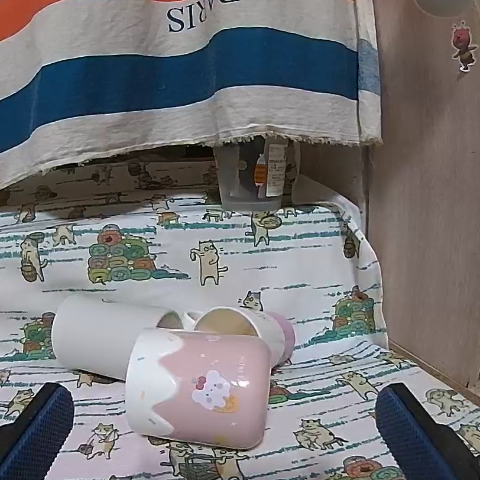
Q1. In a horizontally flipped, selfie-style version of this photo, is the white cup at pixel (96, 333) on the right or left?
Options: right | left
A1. right

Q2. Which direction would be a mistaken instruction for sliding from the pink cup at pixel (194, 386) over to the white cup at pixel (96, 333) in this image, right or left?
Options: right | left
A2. right

